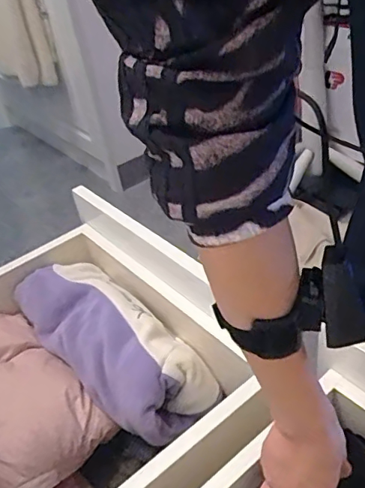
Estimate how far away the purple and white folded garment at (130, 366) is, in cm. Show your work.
Endpoints: (35, 270), (191, 426)
Actual size ≈ 32.4 cm
Apparent size = √((191 - 35)² + (426 - 270)²) = 221 px
Focal length ≈ 500 px
Depth = focal length × actual size / apparent size = 500 × 32.4 / 221 = 73.3 cm
